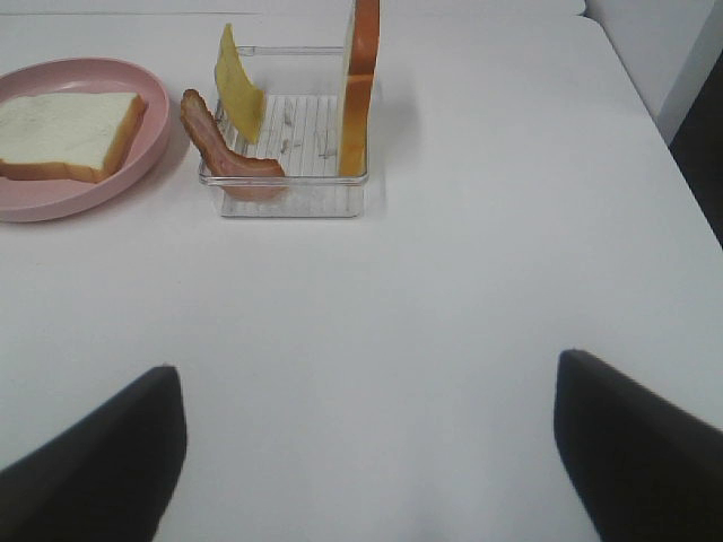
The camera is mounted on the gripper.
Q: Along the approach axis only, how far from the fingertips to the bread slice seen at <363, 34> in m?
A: 0.334 meters
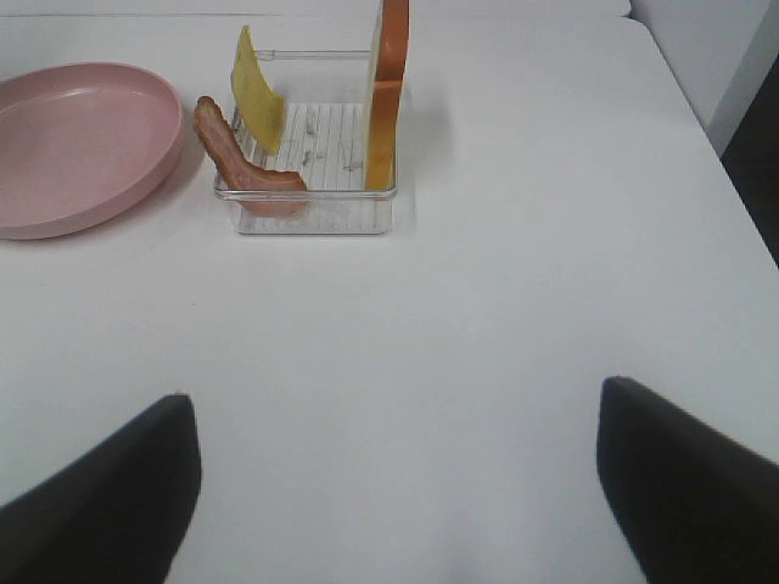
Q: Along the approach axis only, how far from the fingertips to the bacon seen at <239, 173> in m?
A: 0.349 meters
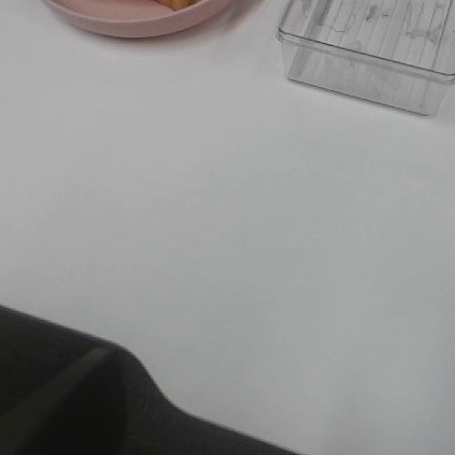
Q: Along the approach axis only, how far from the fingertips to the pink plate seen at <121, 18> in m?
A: 0.378 meters
